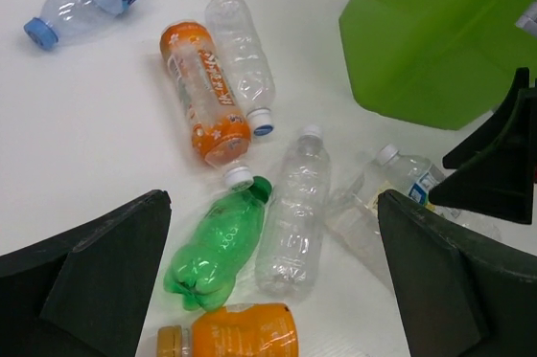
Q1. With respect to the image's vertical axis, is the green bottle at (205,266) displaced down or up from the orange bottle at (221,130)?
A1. Down

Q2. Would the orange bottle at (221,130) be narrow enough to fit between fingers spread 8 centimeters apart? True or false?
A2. True

